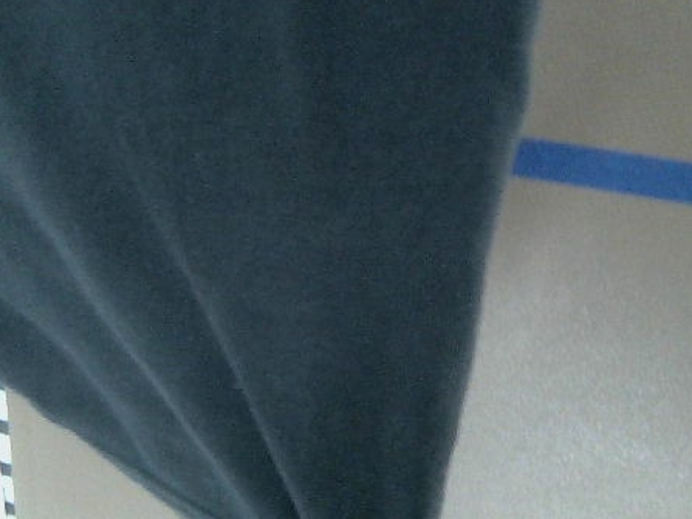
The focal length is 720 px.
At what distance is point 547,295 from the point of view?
0.622ft

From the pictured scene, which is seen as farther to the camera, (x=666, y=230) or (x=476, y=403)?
(x=476, y=403)

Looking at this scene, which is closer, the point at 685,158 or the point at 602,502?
the point at 685,158

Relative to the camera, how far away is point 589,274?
0.186 metres

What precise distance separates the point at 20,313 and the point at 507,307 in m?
0.136

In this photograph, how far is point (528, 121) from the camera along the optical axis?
6.97 inches

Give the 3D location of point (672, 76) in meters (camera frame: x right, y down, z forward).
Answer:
(0.074, -0.041, 0.168)

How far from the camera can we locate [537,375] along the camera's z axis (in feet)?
0.647

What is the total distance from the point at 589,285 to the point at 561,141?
3.8cm

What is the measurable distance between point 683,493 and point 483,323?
73 mm

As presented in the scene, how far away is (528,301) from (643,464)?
2.25 inches

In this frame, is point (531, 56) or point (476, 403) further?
point (476, 403)

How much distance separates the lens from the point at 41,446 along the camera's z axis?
9.70 inches

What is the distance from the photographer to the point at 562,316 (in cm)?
19.1

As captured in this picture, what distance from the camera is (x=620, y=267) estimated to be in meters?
0.183

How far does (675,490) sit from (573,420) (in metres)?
0.034

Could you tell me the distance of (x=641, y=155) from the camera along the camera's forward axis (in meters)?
0.174

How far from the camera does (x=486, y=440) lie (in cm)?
20.7

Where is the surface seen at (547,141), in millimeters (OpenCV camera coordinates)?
(49, -28, 178)

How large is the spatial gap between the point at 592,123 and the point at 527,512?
114mm

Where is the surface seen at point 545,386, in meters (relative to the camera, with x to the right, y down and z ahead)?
(0.055, 0.035, 0.198)
